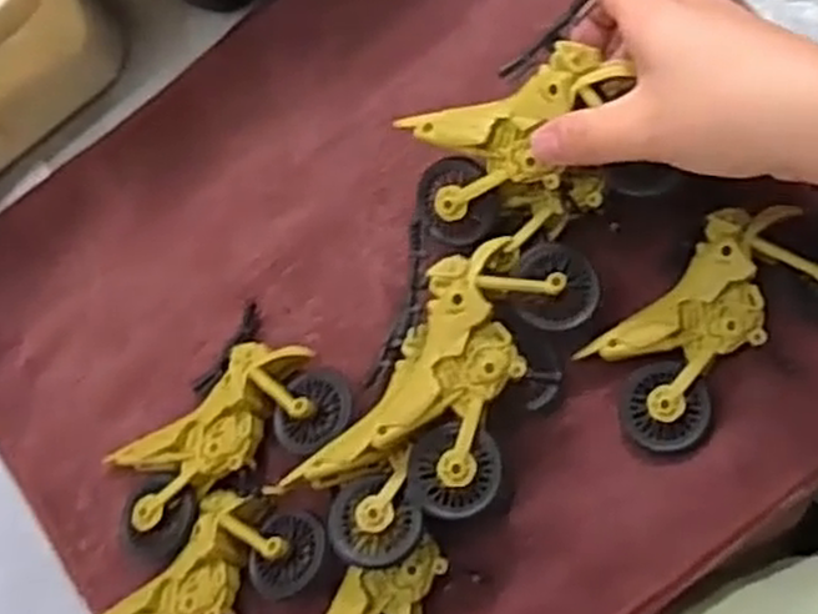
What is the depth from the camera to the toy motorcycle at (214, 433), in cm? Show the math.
Edge pixels: (312, 350), (131, 547)
True span across the line of sight ≈ 11.9 cm
Apparent span = sqrt((312 - 131)^2 + (547 - 350)^2) = 268 px
Focal length ≈ 950 px
Depth = focal length * true span / apparent span = 950 * 11.9 / 268 = 42.2 cm
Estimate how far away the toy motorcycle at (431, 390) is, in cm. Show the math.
Edge pixels: (557, 270), (350, 565)
True span across the line of sight ≈ 14.6 cm
Apparent span = sqrt((557 - 350)^2 + (565 - 270)^2) = 360 px
Depth = focal length * true span / apparent span = 950 * 14.6 / 360 = 38.5 cm
